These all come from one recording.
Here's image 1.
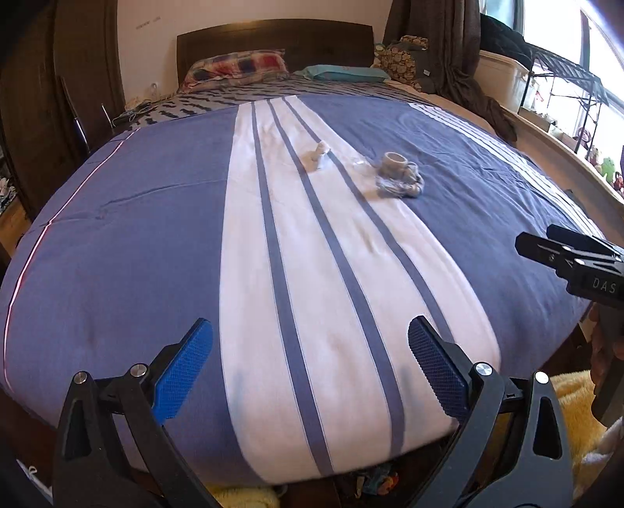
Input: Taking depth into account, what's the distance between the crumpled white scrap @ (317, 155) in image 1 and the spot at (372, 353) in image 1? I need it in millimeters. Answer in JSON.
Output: {"result_mm": 272}
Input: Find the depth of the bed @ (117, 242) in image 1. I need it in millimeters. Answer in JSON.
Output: {"result_mm": 213}
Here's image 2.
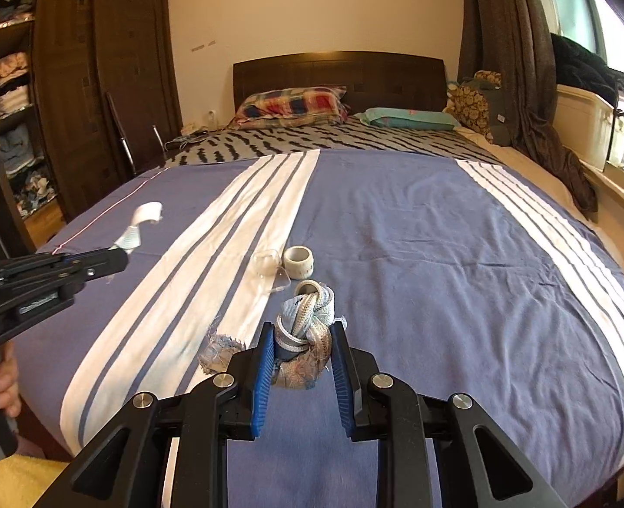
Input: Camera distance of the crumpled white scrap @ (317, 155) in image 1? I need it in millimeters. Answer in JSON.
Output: {"result_mm": 322}
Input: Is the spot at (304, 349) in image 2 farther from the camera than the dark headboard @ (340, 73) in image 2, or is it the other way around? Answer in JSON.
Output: {"result": "dark headboard @ (340, 73) in image 2"}
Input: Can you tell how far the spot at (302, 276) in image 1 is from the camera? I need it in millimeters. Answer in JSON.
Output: {"result_mm": 186}
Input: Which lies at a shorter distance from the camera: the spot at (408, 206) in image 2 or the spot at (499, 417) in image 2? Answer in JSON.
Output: {"result": "spot at (499, 417) in image 2"}
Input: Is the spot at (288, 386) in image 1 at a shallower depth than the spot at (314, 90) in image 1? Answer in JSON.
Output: {"result": true}
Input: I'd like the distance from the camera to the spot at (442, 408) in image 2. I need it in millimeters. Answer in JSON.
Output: {"result_mm": 63}
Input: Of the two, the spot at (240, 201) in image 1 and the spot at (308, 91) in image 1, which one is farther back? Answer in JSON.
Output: {"result": "spot at (308, 91) in image 1"}
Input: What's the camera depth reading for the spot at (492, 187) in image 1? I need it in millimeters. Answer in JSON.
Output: {"result_mm": 314}
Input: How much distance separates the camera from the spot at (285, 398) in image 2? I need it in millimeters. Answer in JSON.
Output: {"result_mm": 185}
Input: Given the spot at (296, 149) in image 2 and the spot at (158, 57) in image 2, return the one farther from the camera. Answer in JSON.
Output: {"result": "spot at (158, 57) in image 2"}
